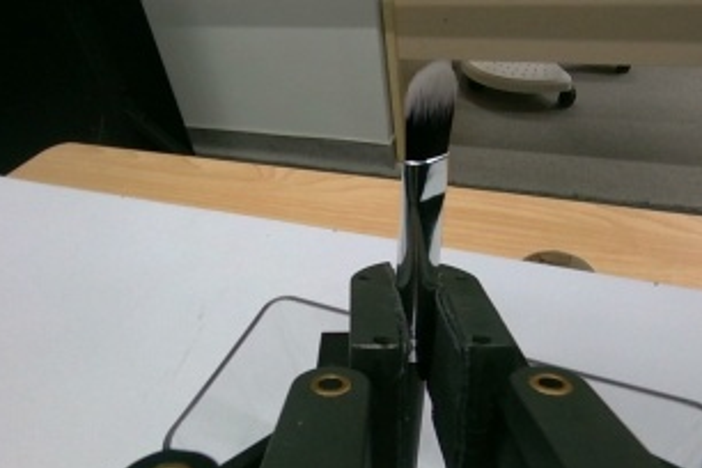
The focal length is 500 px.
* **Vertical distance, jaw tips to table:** 0.131 m
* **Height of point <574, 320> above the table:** 0.000 m
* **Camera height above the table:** 0.213 m
